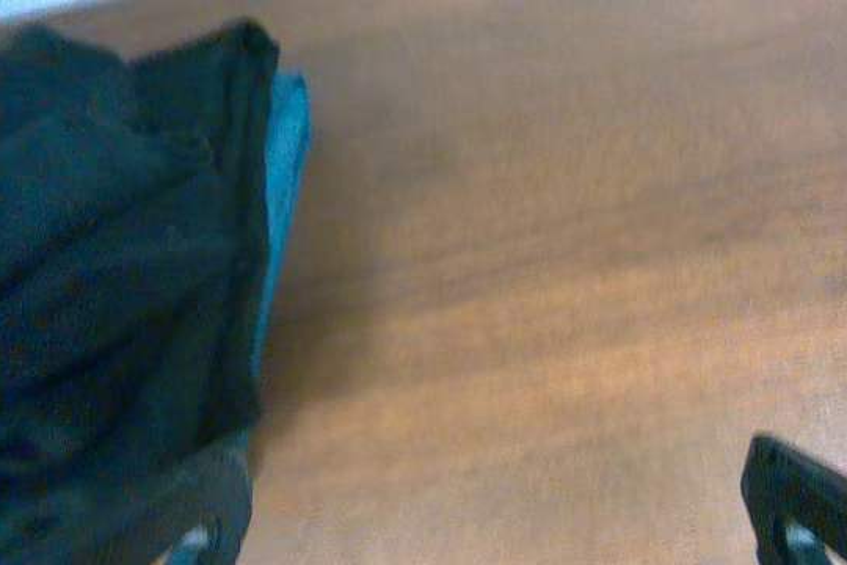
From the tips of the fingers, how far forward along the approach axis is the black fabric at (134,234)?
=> Approximately 126 mm.
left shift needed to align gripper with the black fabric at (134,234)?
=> Yes
